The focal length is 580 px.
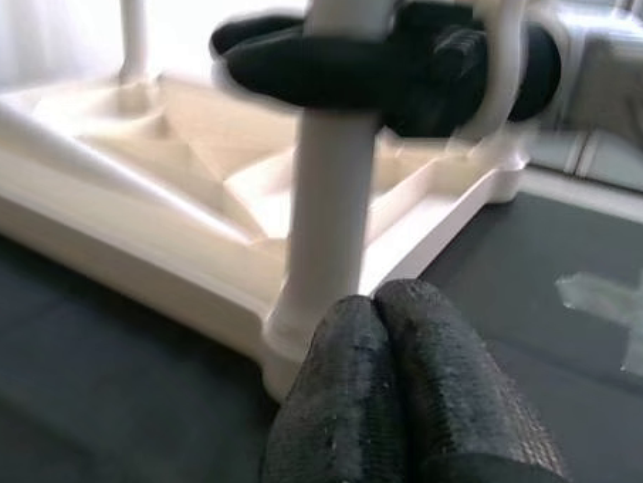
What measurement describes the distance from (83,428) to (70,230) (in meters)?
0.128

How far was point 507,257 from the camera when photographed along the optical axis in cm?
47.9

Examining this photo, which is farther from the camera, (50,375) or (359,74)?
(50,375)

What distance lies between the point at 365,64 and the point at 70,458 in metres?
0.220

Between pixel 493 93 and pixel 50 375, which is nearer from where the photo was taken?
pixel 493 93

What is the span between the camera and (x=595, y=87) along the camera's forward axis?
0.864 feet

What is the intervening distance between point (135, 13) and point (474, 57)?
46.1 centimetres

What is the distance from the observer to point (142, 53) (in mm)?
601

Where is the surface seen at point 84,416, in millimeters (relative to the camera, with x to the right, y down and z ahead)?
(-118, 88, 292)

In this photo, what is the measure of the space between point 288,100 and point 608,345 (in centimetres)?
29.5

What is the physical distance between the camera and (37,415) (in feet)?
0.954

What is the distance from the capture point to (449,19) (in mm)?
224

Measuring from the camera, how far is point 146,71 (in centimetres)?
61.5

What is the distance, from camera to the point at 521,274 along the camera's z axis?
1.495 ft

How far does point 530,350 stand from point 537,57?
0.201 metres

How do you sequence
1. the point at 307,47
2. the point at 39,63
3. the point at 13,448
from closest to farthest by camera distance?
the point at 307,47 < the point at 13,448 < the point at 39,63

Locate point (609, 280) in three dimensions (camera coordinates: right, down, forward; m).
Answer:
(0.233, 0.032, 0.459)

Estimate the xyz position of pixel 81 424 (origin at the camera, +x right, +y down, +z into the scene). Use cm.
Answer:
(-11.8, 9.0, 28.8)

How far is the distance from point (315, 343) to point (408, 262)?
0.986 ft

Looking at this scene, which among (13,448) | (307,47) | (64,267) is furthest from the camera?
(64,267)

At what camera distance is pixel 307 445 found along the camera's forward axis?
61 mm

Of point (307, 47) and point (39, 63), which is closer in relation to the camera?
point (307, 47)

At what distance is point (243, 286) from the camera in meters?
0.316
